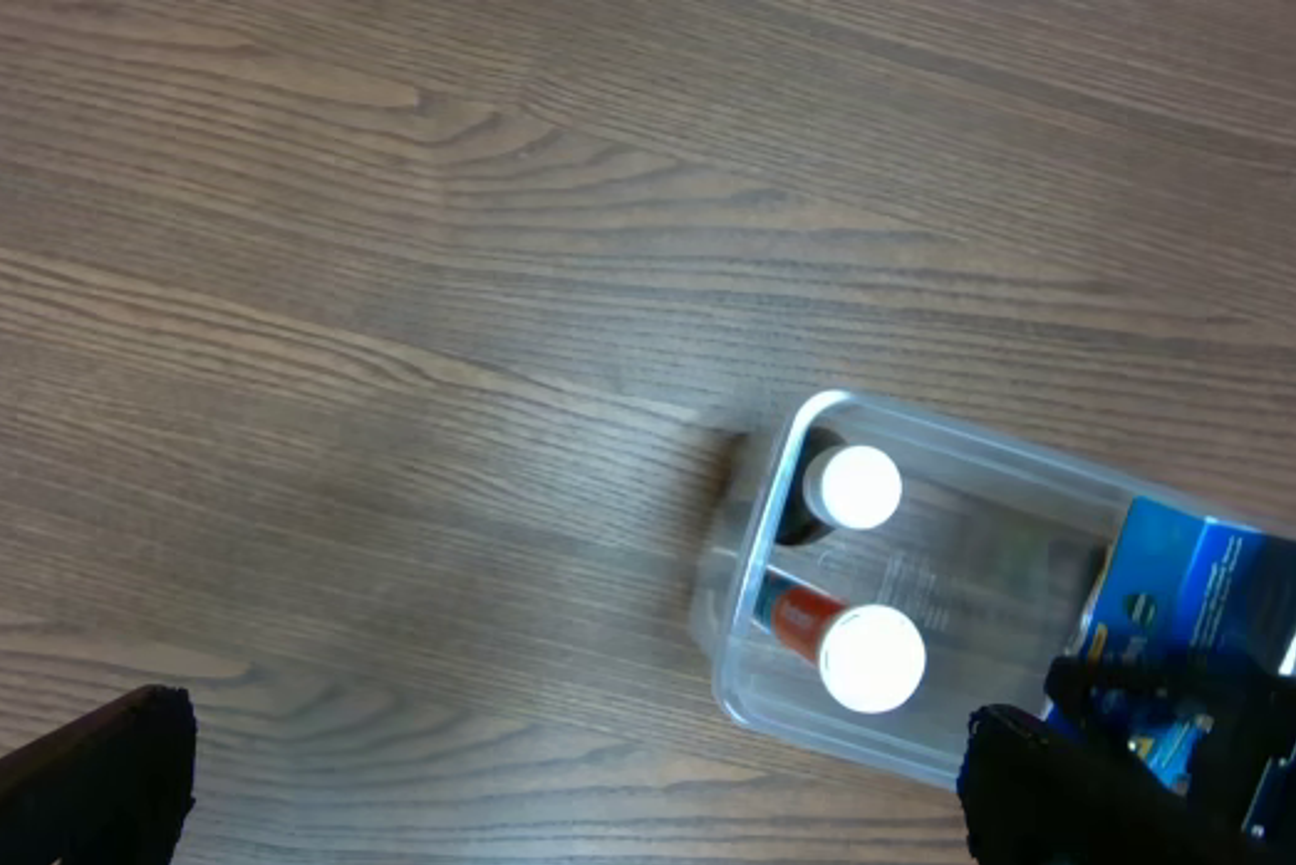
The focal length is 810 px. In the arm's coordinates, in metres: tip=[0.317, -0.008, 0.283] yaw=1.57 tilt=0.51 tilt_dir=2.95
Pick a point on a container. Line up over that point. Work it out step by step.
Container: pixel (982, 558)
Where the gripper would land: (506, 544)
Gap right in the picture: about 0.240 m
Gap up in the picture: about -0.007 m
Picture right, in the arm's axes = (cos(yaw), sin(yaw)) = (cos(1.57), sin(1.57)) = (0.001, 1.000)
Picture up, in the arm's axes = (-sin(yaw), cos(yaw)) = (-1.000, 0.001)
Move = gap right * picture right + gap up * picture up = 0.240 * (0.001, 1.000) + (-0.007) * (-1.000, 0.001) = (0.007, 0.240) m
Goal = tip + move = (0.317, -0.008) + (0.007, 0.240) = (0.324, 0.232) m
Length of the move = sqrt(0.007^2 + 0.240^2) = 0.240 m
Lined up to begin with (within 0.02 m)? 0.240 >= 0.02, so no
